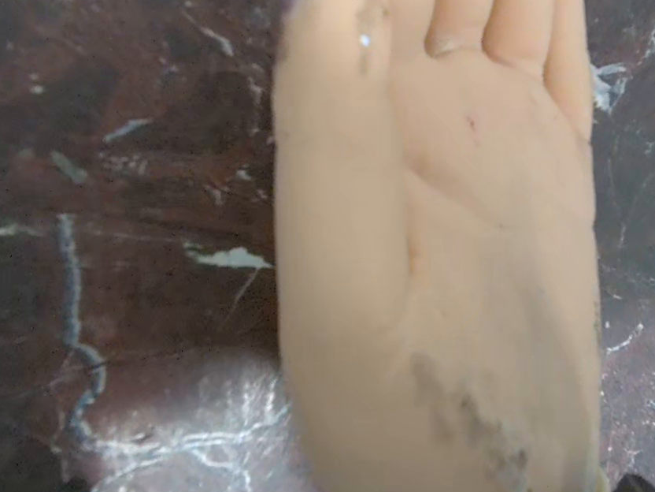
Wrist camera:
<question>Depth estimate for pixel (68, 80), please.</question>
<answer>92 mm.</answer>
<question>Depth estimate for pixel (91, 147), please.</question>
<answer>96 mm.</answer>
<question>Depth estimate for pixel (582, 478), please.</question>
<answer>98 mm.</answer>
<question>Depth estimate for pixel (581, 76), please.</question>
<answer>110 mm.</answer>
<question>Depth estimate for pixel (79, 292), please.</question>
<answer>101 mm.</answer>
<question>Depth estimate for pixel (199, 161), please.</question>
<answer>103 mm.</answer>
